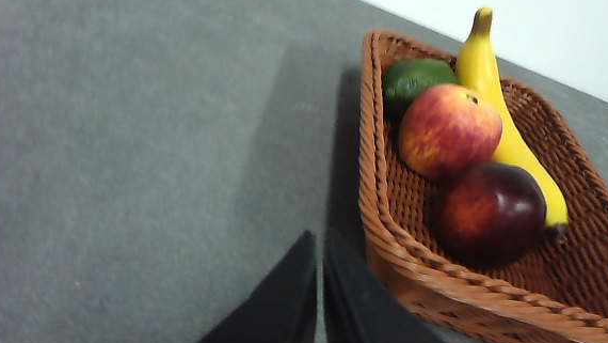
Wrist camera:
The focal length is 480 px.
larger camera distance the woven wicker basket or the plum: plum
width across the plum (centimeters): 7
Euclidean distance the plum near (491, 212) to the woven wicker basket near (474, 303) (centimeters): 7
